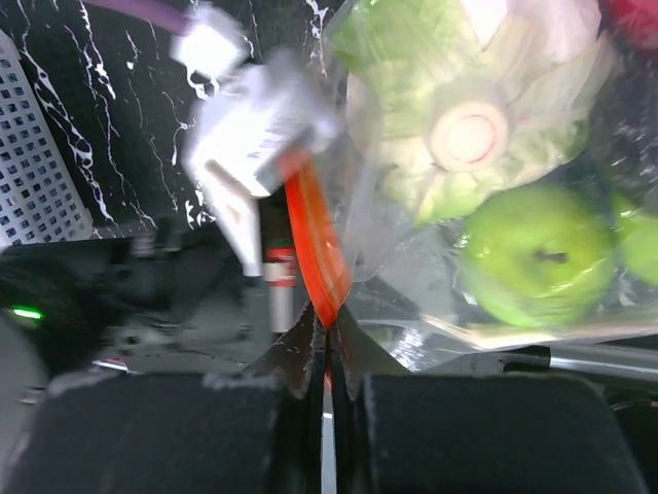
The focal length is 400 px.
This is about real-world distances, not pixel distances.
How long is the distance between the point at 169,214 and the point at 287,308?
248mm

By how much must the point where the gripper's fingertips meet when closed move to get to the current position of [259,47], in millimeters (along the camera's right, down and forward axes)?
(-46, -153, 113)

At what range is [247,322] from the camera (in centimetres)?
17.2

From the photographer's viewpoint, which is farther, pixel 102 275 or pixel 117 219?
pixel 117 219

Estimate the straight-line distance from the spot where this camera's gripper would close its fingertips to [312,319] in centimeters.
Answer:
3.4

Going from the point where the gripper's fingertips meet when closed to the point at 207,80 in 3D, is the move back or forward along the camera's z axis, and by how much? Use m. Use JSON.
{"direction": "forward", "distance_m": 0.139}

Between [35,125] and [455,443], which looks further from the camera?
[35,125]

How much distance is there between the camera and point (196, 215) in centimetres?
35.9

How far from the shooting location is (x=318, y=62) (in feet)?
0.811

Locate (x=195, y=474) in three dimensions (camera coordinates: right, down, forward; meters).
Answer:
(-0.010, 0.016, 0.028)

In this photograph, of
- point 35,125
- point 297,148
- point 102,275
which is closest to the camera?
point 297,148

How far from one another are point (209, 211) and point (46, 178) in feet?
0.475

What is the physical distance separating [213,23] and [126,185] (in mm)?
271

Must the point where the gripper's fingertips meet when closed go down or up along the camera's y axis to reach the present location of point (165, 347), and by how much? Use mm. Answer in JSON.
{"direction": "down", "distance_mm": 24}

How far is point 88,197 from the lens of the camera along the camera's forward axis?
39.6cm

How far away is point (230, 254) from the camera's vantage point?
0.177 meters

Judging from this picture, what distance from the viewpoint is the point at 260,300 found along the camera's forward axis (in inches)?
6.45

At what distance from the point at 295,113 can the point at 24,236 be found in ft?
0.997

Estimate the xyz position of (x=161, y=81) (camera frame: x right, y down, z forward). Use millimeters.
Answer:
(-129, -127, 300)

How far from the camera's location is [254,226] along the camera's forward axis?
5.72 inches

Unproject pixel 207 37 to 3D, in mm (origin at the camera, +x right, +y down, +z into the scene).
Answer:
(-45, -76, 142)

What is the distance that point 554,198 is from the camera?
197 mm

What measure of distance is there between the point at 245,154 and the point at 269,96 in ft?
0.067

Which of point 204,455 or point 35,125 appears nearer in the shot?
point 204,455

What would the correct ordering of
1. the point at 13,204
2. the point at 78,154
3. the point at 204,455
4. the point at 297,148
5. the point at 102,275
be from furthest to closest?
the point at 78,154
the point at 13,204
the point at 102,275
the point at 297,148
the point at 204,455

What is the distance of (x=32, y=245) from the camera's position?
0.181m

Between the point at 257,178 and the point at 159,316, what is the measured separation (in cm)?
8.0
